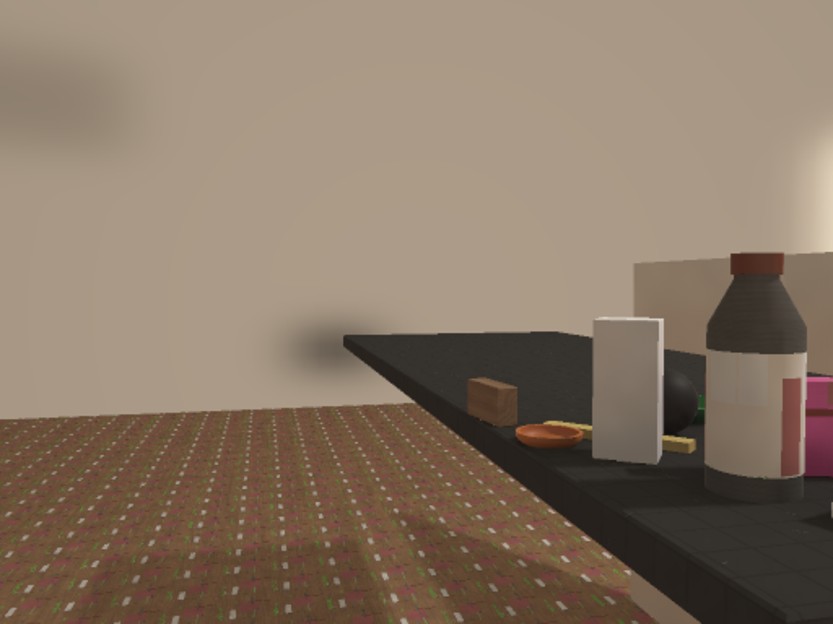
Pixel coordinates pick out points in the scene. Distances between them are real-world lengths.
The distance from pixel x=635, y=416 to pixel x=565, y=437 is 62 millimeters.
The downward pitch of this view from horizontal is 2°.
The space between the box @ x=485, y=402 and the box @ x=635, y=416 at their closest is 103 millimeters.
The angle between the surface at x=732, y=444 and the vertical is 0°.
